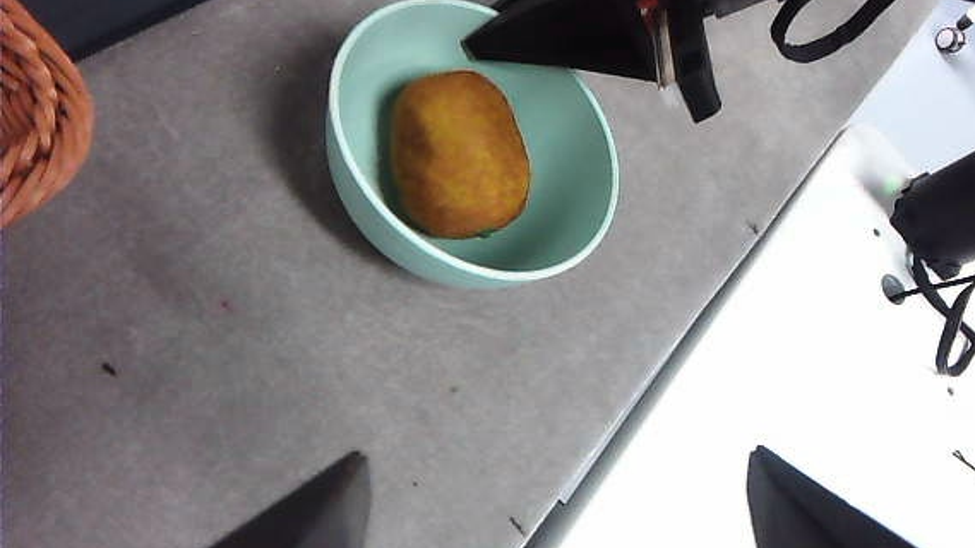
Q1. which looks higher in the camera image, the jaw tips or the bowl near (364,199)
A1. The bowl near (364,199) is higher in the camera image.

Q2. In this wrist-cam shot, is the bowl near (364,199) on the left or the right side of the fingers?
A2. Relative to the gripper, the bowl near (364,199) is on the left.

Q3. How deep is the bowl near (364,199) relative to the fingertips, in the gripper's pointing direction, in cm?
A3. The approach-axis offset between the TCP and the bowl near (364,199) is 15.5 cm.

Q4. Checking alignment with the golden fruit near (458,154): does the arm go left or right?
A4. The lateral correction needed for the golden fruit near (458,154) is to the left.

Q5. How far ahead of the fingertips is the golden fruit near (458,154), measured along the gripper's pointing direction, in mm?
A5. The approach-axis offset between the TCP and the golden fruit near (458,154) is 194 mm.

